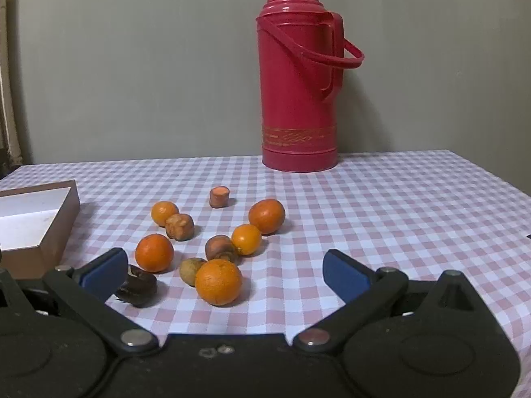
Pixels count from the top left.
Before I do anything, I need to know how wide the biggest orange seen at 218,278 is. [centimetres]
I'd say 3.8 centimetres.
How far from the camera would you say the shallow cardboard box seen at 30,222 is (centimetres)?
It's 38.9 centimetres away.
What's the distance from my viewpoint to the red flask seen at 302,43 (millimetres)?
I'd say 462 millimetres.
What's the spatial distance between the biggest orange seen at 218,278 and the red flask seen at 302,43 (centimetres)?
Roughly 41.0 centimetres in a straight line.
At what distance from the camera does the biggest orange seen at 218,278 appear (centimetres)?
That's 22.6 centimetres.
